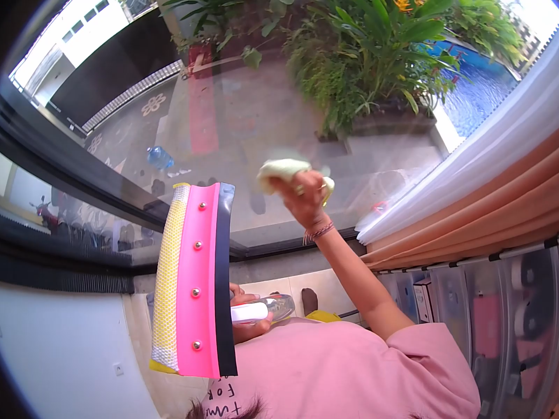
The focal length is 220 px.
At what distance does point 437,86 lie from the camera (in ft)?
4.80

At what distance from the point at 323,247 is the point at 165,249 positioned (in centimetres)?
28.7

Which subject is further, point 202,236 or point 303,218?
point 303,218

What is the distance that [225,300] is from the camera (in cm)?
20.5

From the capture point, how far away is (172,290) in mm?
196

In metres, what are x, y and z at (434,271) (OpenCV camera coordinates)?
(0.531, 0.213, 0.579)

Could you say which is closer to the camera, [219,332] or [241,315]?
[219,332]

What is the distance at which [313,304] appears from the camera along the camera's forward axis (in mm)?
1207

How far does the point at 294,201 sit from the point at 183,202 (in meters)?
0.18

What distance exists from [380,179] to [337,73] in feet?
3.94

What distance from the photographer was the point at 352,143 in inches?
79.75

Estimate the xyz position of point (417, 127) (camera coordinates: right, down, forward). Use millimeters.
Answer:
(1416, -878, 1790)

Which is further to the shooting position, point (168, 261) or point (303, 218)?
point (303, 218)

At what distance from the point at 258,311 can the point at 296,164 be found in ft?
0.73

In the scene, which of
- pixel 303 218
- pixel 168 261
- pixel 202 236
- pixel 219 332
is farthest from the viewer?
pixel 303 218

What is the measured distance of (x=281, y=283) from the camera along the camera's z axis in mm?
1312

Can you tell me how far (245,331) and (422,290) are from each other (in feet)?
2.35

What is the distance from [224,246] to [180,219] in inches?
2.72

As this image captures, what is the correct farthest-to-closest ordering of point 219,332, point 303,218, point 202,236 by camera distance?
1. point 303,218
2. point 202,236
3. point 219,332

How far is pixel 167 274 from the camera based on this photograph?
0.20 meters

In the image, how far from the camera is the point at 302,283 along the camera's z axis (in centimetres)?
131.3

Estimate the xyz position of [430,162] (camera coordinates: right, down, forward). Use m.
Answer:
(1.618, -0.530, 1.874)

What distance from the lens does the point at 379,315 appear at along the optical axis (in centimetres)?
32.1
